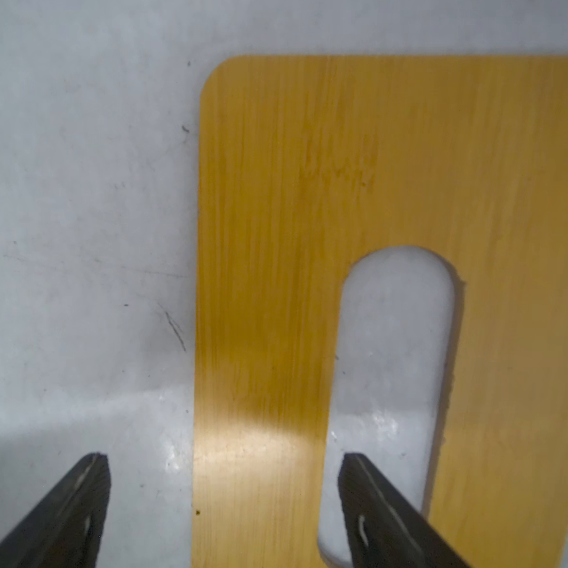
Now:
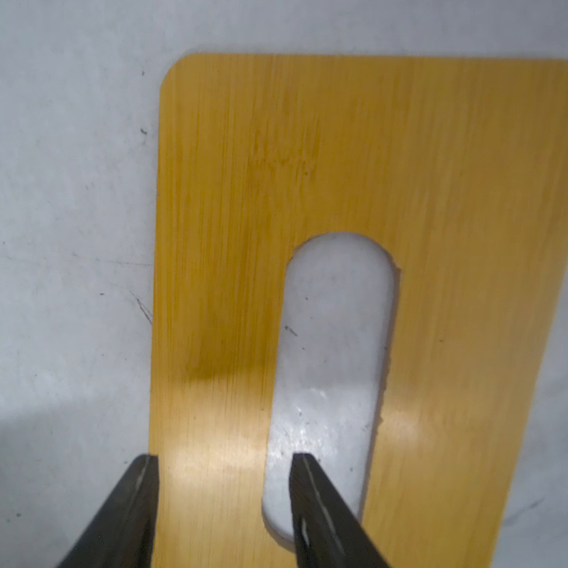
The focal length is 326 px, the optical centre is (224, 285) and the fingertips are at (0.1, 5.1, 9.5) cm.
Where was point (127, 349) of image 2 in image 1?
[152, 366]
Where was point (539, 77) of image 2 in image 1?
out of view
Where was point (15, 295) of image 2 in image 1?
[25, 302]
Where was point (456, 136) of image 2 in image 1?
[522, 142]
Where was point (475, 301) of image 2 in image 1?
[541, 315]
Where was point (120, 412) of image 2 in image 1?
[139, 433]
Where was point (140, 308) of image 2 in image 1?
[169, 322]
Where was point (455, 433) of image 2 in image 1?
[521, 449]
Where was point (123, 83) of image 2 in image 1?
[165, 73]
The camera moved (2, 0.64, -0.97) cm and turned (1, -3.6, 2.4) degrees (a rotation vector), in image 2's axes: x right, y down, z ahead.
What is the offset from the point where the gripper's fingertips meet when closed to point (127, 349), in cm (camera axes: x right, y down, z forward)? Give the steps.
Same point in image 1: (152, 366)
Lens distortion: small
Corrected for the turn = (152, 366) rotated by (-1, 3.6, -2.4) degrees = (176, 374)
Disparity in x = 176 - 127 = 49 px
Pixels from centre = 176 - 224 = -48 px
Depth = (focal length * move right - pixels from centre * move ahead) / disparity = (326 * 2 - (-48) * (-0.97)) / 49 = (652 - 46.56) / 49 = 605.44 / 49 = 12.4 cm
Right of the camera ~ -3.6 cm
Down from the camera ~ 2.2 cm
From the fingertips = (right, down, depth) - fingertips = (-3.6, 2.2, 12.4) - (0.1, 5.1, 9.5) = (-3.7, -2.9, 2.9) cm
If I closed now, would that point be between the fingertips? no
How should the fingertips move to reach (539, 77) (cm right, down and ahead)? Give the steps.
Same point in image 1: out of view, so can't triangulate
Estimated depth ~ 9.3 cm
Right of the camera ~ 9.1 cm
Down from the camera ~ -5.6 cm
From the fingertips = (right, down, depth) - fingertips = (9.1, -5.6, 9.3) - (0.1, 5.1, 9.5) = (9.0, -10.7, -0.2) cm
If I closed now, would that point be between the fingertips? no
